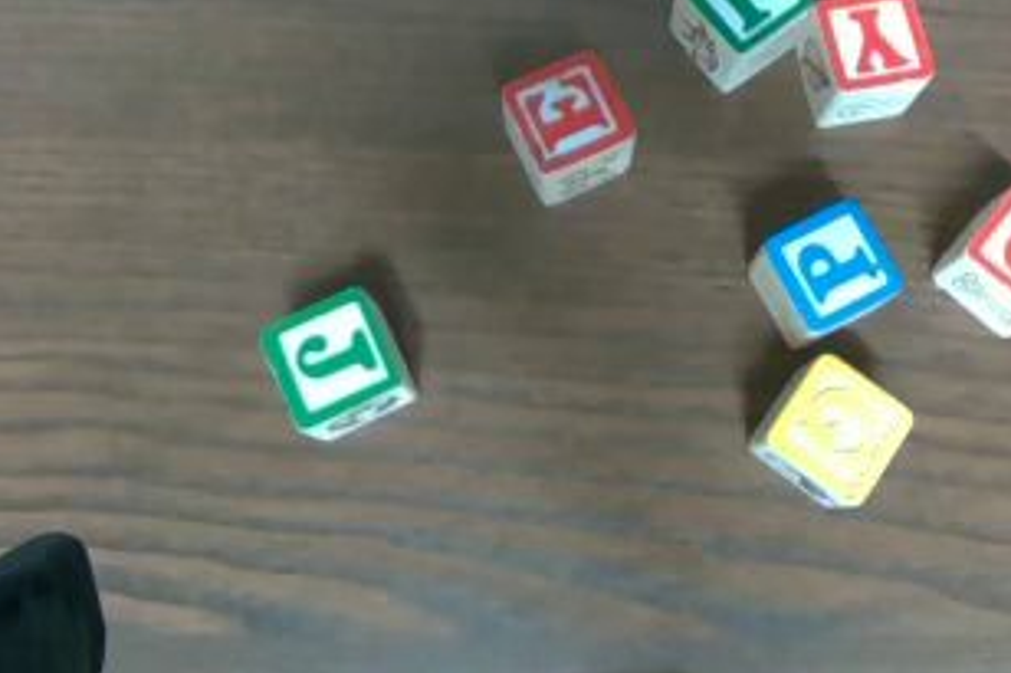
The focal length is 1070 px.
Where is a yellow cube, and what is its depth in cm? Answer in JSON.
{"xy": [828, 438], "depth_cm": 28.3}
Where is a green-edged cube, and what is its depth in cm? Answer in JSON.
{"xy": [740, 11], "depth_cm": 31.4}
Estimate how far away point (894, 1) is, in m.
0.317
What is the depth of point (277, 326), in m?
0.286
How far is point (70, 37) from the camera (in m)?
0.337
